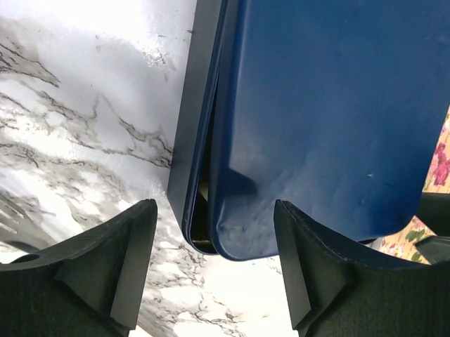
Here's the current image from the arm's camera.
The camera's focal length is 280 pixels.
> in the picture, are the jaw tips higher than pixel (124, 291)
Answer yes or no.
Yes
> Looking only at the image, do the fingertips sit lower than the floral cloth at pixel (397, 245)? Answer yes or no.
No
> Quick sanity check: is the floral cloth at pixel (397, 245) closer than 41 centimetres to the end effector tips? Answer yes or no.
Yes
